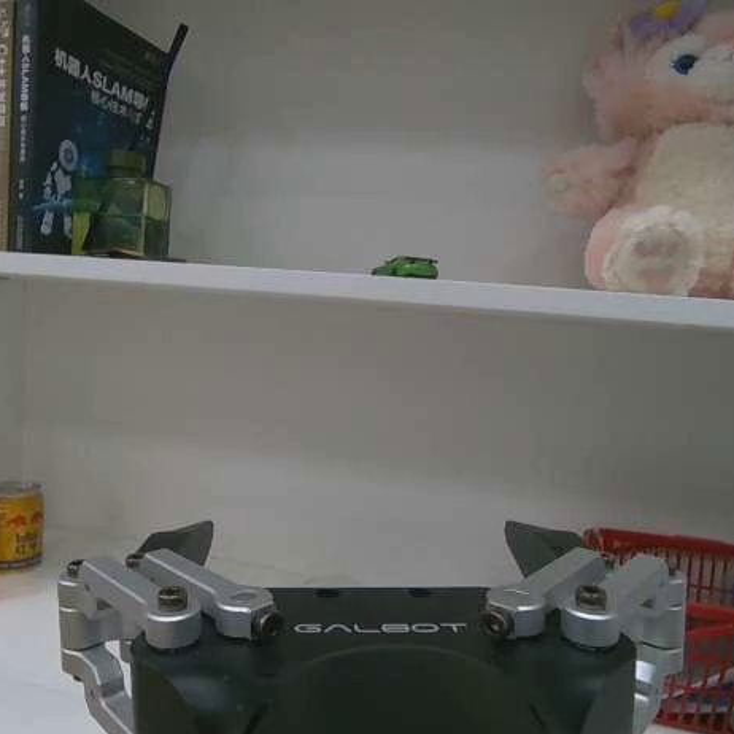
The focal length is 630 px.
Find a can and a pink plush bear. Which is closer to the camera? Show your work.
Can: at (16, 501), depth ≈ 68.1 cm
Pink plush bear: at (698, 194), depth ≈ 48.7 cm
Comparison: 48.7 < 68.1
Closer to the camera: pink plush bear
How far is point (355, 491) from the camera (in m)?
0.729
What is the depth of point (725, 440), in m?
0.630
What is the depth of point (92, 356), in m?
0.798
